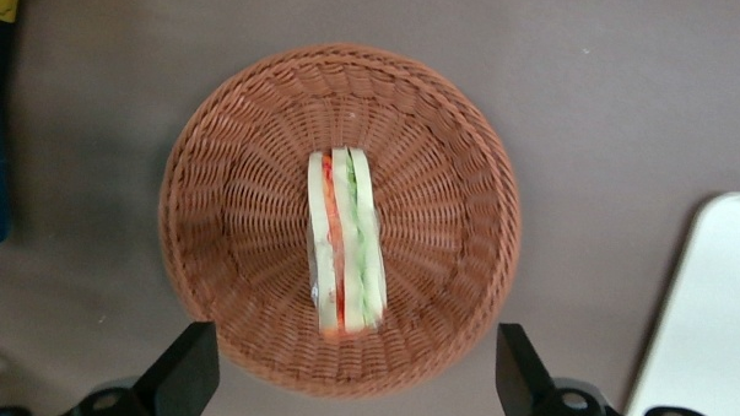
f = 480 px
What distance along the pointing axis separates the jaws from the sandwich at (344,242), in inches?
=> 7.2in
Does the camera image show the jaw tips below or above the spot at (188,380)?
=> above
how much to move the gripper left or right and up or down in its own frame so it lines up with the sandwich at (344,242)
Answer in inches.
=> 1.0in to the left, then 1.0in down
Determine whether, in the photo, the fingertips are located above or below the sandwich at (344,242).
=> below
